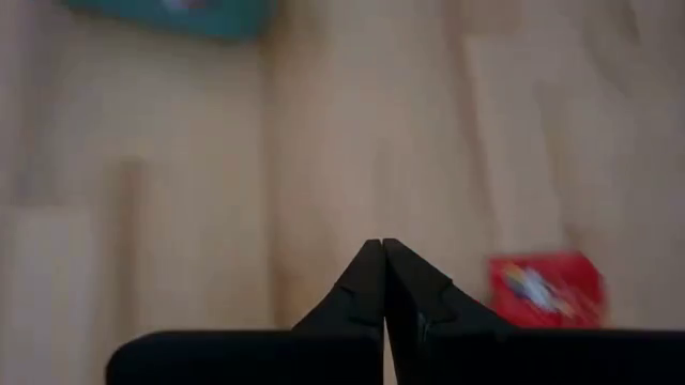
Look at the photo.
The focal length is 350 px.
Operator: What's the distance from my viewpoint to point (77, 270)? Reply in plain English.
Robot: It's about 182mm away.
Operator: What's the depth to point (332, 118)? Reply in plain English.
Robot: Its depth is about 216mm.
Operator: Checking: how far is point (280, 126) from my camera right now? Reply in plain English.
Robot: I'd estimate 211mm.
